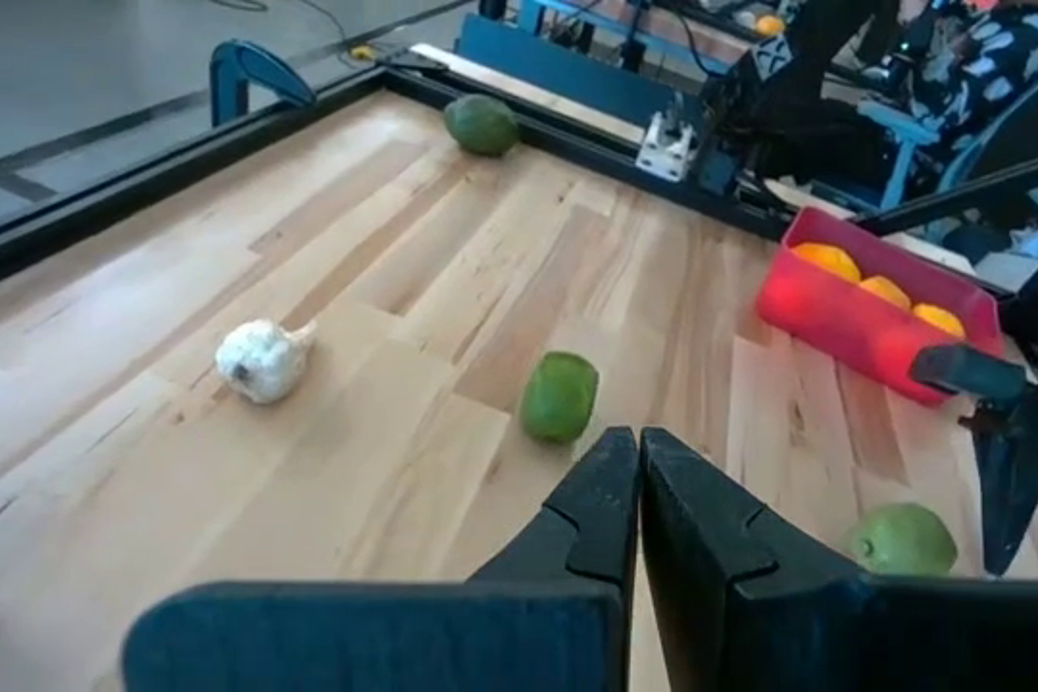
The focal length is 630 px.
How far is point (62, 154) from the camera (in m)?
1.800
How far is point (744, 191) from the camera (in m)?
0.670
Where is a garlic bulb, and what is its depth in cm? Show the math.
Location: (262, 352)
Endpoints: (260, 403), (267, 320)
Span in pixels = √((267 − 260)² + (403 − 320)²) = 83 px
Real span ≈ 4.1 cm
Depth = focal length × real span / span in pixels = 630 × 4.1 / 83 = 31.1 cm
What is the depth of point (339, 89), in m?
0.584
